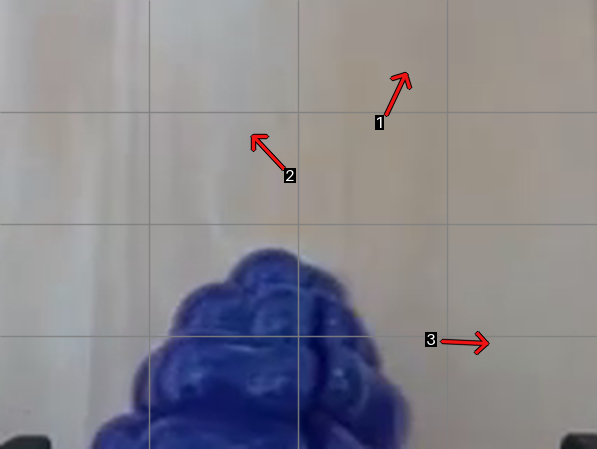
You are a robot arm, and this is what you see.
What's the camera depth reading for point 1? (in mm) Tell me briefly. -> Somewhere near 179 mm.
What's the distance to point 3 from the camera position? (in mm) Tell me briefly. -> 164 mm.
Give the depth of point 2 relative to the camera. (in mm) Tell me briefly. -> That's 176 mm.
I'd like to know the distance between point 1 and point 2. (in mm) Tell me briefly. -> Just about 31 mm.
